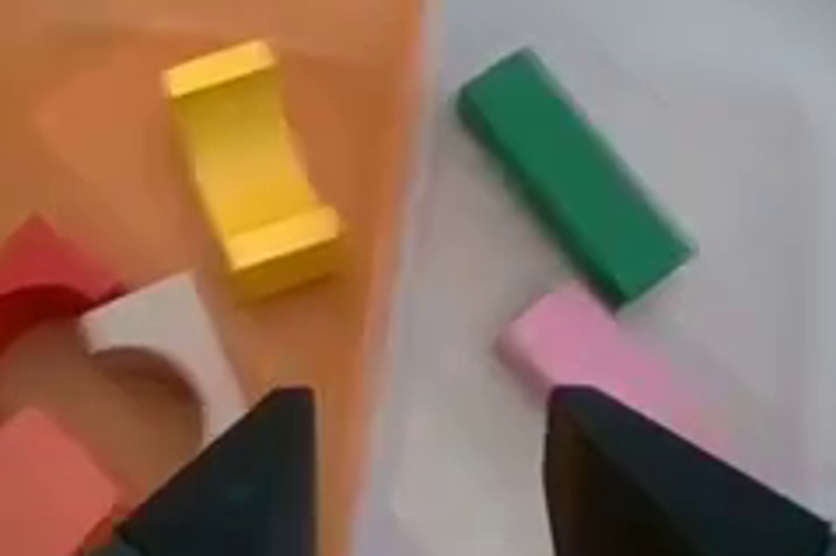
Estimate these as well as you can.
Query: A cursor meant for the yellow arched block at pixel (250, 166) was placed on the green bar by mistake. Which direction, as seen in this photo, corrects it: right or left?
a: left
b: right
Result: a: left
Query: If this photo were printed on clear film and viewed from the front, would the yellow arched block at pixel (250, 166) be on the left or right of the green bar?
a: right
b: left
Result: b: left
